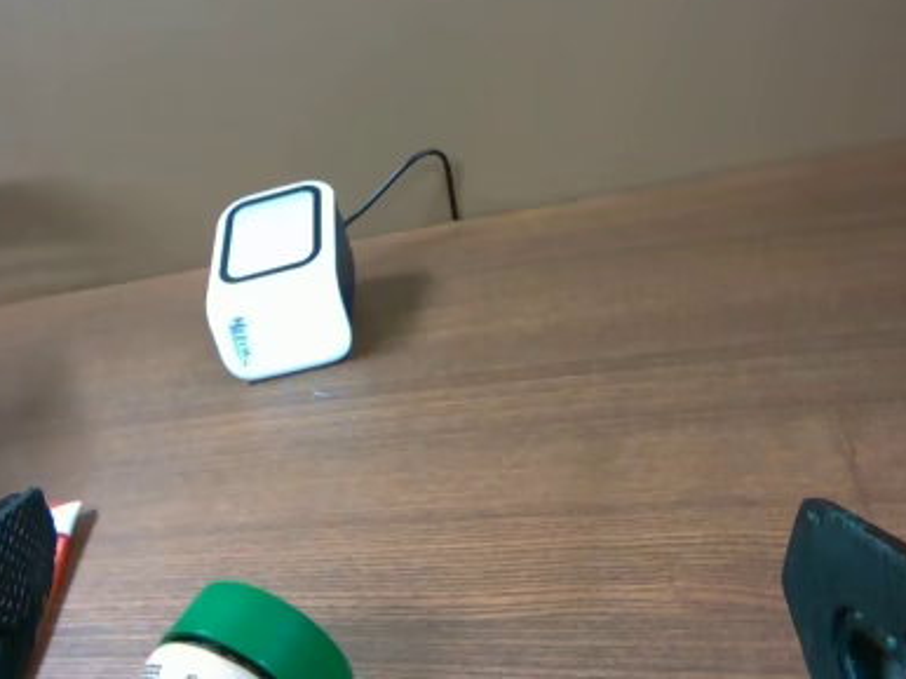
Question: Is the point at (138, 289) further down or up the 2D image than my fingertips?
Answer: up

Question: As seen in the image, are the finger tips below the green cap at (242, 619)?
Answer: no

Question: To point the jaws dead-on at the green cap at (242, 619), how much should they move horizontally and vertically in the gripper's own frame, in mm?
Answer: left 57 mm / down 136 mm

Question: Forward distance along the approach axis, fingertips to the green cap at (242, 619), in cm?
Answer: 10.0 cm

